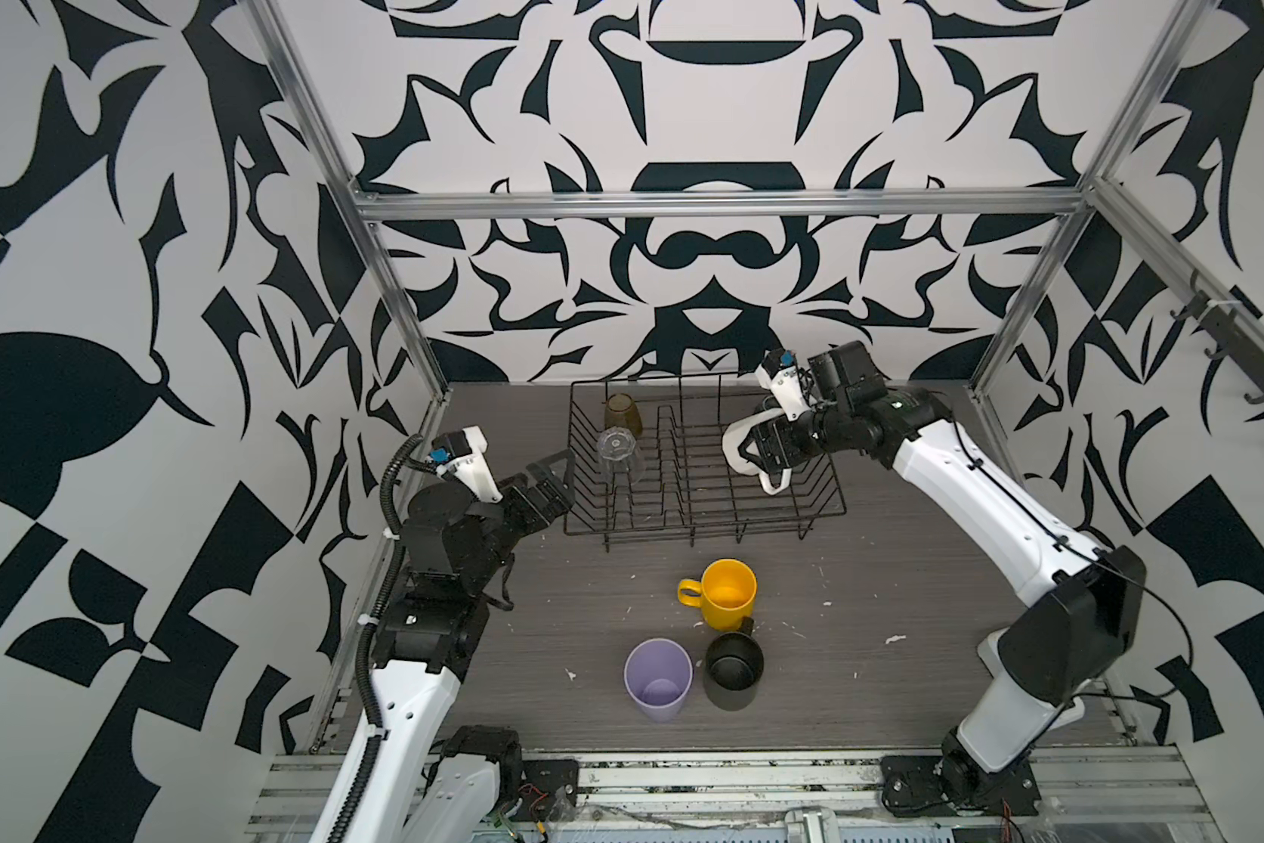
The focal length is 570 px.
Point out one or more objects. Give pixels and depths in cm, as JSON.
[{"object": "black mug", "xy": [734, 663], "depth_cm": 85.4}, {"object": "lavender plastic cup", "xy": [659, 671], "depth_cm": 73.5}, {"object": "clear glass cup", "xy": [618, 447], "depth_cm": 98.5}, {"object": "amber textured glass cup", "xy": [621, 412], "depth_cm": 105.8}, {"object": "yellow mug", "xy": [725, 592], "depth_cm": 91.8}]
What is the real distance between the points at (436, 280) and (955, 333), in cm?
103.7
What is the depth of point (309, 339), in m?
0.87
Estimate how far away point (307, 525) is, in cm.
86.6
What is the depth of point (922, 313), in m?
1.15
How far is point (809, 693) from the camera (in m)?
0.84
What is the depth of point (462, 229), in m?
1.01
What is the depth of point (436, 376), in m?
1.23
